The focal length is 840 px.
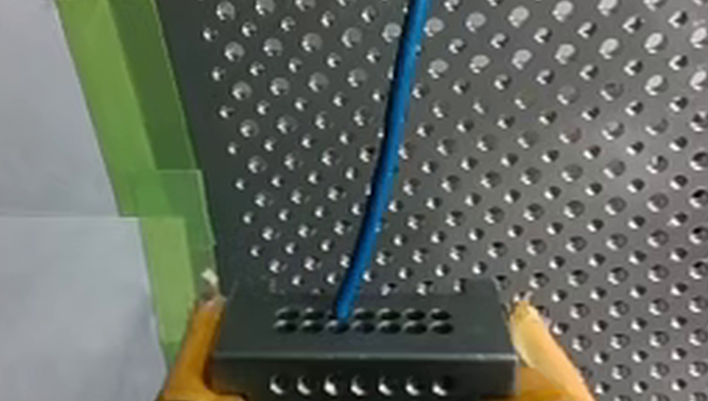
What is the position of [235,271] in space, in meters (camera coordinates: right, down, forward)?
(-0.066, 0.040, 0.467)

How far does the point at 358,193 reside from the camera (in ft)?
1.44

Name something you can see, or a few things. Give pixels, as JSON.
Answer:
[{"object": "blue cable", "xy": [402, 93]}, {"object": "dark grey connector", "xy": [363, 377]}]

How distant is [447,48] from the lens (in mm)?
404

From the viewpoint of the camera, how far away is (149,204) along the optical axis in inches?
17.99

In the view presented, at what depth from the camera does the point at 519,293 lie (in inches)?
17.85

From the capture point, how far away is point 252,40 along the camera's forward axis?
41.3 cm

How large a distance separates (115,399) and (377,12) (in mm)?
291

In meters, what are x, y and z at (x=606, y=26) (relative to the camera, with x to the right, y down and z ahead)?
(0.117, -0.081, 0.390)

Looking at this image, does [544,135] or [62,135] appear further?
[62,135]

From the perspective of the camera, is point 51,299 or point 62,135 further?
point 51,299

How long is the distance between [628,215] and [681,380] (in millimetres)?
105

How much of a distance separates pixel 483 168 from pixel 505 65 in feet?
0.18

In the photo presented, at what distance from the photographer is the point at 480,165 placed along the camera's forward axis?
0.42 meters

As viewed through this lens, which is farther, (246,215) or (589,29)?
(246,215)

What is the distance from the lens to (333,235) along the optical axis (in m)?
0.45

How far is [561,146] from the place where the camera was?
0.42 metres

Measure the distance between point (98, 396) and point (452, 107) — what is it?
28.7 centimetres
